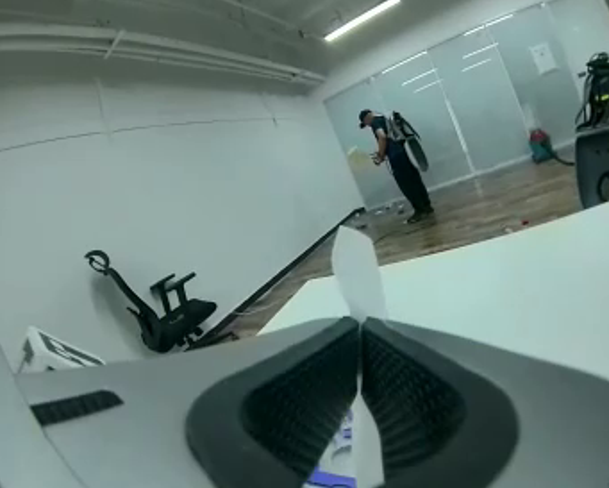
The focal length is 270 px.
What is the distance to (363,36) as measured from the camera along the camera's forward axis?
3829 mm

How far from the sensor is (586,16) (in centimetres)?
169.2

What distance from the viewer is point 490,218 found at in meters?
2.207

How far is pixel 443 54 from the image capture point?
325.3 centimetres

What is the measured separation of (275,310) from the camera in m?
2.662

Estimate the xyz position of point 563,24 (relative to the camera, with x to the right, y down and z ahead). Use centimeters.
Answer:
(374.6, -315.5, 197.3)

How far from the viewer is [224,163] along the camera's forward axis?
3139 millimetres

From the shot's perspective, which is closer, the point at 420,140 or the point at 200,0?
the point at 200,0

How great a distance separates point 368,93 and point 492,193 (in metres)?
2.875

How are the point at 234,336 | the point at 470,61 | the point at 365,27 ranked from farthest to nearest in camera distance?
the point at 365,27 → the point at 470,61 → the point at 234,336

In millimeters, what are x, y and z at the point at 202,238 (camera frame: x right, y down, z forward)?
(-1051, -37, 2802)

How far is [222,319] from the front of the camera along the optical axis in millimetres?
2790

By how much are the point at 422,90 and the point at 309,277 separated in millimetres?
3514

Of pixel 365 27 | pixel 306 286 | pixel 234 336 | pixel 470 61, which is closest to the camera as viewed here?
pixel 306 286

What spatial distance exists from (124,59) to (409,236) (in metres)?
3.649

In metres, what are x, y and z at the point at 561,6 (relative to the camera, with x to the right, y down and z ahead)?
(3.714, -3.434, 1.851)

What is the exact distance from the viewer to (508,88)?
292.6 cm

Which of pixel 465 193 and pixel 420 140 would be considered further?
pixel 420 140

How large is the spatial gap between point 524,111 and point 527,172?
1149mm

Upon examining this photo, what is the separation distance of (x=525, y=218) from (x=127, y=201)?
11.517 feet

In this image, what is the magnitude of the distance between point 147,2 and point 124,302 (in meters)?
2.707

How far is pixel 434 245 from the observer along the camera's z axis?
2310 mm

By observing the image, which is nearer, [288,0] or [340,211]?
[288,0]
